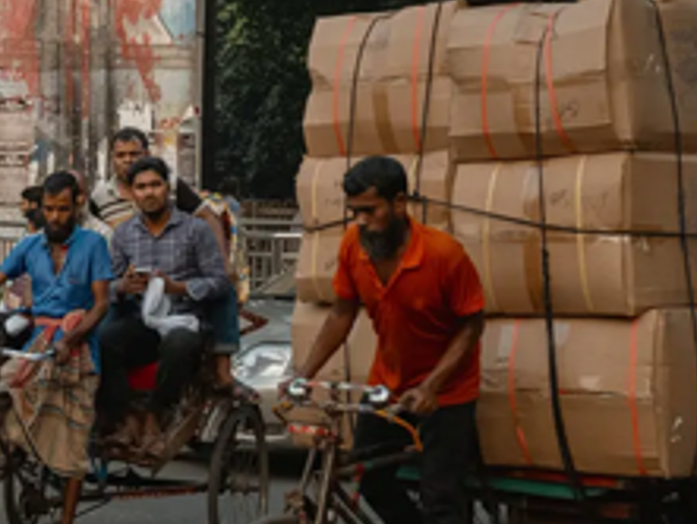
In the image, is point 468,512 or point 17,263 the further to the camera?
point 17,263

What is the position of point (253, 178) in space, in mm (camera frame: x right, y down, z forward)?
(-2243, -1978, 44763)

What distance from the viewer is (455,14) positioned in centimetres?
646

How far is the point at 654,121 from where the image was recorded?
6014 millimetres

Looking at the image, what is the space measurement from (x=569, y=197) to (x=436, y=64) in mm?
736

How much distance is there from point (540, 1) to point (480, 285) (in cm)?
104

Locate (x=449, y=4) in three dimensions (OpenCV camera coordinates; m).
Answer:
(0.35, -0.89, 6.52)

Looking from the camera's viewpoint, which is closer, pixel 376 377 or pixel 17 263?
pixel 376 377

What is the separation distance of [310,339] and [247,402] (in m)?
2.01

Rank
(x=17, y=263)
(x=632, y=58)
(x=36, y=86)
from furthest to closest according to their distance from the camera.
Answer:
(x=36, y=86) > (x=17, y=263) > (x=632, y=58)

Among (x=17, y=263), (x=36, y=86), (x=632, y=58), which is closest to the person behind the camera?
(x=632, y=58)

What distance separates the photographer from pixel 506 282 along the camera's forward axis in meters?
6.21

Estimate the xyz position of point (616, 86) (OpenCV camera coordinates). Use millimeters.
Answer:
(823, -543, 5910)

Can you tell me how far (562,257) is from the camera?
6080mm

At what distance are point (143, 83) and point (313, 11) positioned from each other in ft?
35.0

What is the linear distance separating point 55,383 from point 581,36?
2887 mm

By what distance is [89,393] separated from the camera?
787 centimetres

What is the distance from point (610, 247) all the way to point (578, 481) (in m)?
0.75

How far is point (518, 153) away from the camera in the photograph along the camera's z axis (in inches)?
245

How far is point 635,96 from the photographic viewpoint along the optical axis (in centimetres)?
592

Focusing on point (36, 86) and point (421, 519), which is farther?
point (36, 86)

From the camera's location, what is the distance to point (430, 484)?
5.93 metres

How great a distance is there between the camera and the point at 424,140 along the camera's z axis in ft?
21.6
